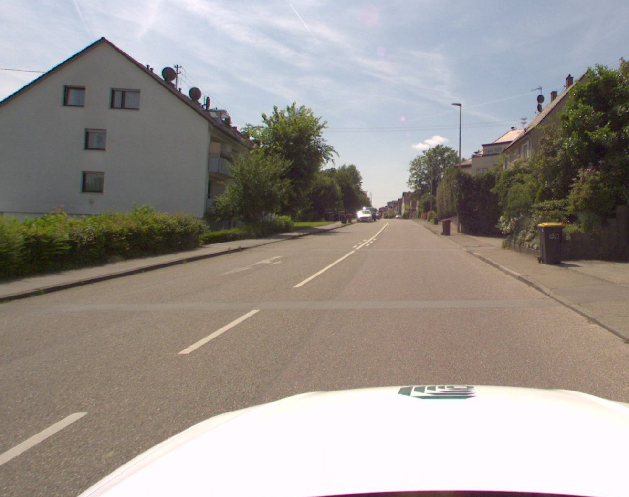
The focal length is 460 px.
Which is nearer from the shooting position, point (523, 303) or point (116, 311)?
point (523, 303)

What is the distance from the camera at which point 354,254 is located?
1681cm

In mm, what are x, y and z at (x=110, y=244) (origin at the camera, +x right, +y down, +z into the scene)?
(-5346, -174, 14722)

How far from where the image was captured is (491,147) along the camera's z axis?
59766 mm

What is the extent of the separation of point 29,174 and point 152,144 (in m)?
7.29

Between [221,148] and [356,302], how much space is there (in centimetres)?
2940

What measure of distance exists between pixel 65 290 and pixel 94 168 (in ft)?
78.1

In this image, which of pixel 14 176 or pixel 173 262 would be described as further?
pixel 14 176

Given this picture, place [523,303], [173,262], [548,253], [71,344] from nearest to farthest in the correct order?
[71,344] → [523,303] → [548,253] → [173,262]

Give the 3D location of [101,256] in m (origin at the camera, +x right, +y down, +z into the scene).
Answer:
(-5.49, 0.14, 14.58)

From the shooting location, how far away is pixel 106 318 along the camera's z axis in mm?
8016

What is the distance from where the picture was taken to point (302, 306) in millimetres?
7973

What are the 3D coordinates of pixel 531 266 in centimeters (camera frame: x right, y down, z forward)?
(551, 50, 1090)

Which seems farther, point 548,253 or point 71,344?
point 548,253

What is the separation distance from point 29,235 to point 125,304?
4.56 meters

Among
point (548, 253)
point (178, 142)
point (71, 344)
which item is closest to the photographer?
point (71, 344)

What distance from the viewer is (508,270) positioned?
34.5 feet

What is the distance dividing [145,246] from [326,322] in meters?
10.8

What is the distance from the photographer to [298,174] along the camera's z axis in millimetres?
34946

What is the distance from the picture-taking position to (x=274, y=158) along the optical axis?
1124 inches

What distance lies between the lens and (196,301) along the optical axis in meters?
9.05

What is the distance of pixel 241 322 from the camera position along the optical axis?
7.05 metres

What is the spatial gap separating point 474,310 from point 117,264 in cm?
1052
